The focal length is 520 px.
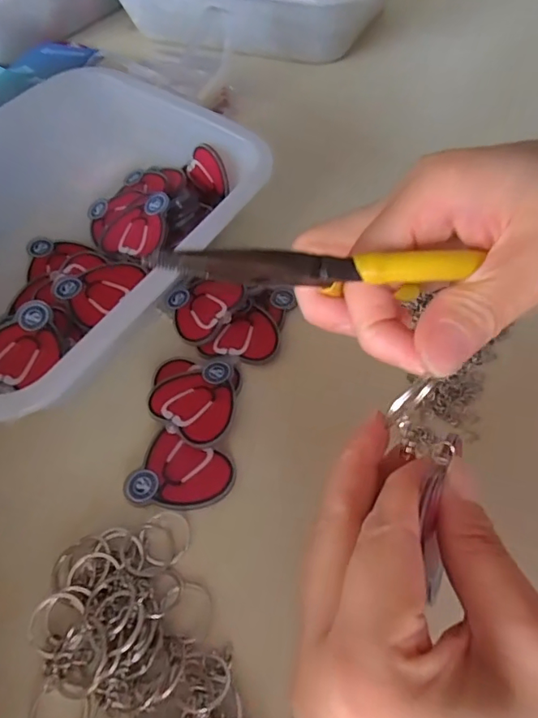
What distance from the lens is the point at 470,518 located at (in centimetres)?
16.5

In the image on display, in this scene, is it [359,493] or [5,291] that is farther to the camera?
[5,291]

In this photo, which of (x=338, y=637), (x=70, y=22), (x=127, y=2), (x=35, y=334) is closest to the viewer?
(x=338, y=637)

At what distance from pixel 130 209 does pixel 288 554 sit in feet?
0.816

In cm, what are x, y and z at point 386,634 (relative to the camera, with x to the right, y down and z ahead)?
(2.8, 6.5, 13.3)

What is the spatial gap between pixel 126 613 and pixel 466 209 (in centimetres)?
21.2

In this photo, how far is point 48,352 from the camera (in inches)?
11.36

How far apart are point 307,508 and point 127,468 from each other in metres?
0.098

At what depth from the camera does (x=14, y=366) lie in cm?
28.7

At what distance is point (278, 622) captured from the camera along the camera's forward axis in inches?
9.55

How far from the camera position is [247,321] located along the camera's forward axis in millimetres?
328

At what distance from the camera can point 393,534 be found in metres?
0.152

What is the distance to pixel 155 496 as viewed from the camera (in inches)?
10.84

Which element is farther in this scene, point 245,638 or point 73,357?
point 73,357

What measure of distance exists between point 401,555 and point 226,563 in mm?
130

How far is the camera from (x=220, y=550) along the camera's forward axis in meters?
0.261

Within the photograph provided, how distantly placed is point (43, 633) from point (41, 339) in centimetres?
14.3

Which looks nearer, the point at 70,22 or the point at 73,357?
the point at 73,357

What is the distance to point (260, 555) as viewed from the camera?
0.258 meters

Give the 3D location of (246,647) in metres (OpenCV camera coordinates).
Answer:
(-0.010, 0.122, 0.238)

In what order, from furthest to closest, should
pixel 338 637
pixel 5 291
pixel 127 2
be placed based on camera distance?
pixel 127 2 → pixel 5 291 → pixel 338 637

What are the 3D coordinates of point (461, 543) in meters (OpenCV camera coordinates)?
(0.057, 0.054, 0.161)

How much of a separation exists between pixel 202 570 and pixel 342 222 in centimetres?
17.6
